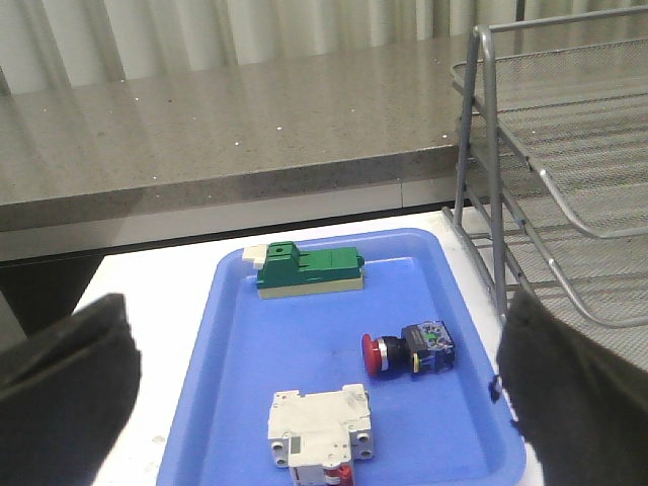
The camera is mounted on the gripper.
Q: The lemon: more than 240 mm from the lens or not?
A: I can't find the lemon in this picture.
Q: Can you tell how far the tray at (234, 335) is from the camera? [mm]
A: 513 mm.
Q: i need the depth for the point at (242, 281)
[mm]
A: 584 mm.
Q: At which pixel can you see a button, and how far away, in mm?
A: (410, 349), 427 mm
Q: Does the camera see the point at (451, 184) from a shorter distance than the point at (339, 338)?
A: Nope.
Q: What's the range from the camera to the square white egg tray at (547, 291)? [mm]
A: The camera can't see the square white egg tray from here.
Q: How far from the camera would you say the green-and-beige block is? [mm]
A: 542 mm.
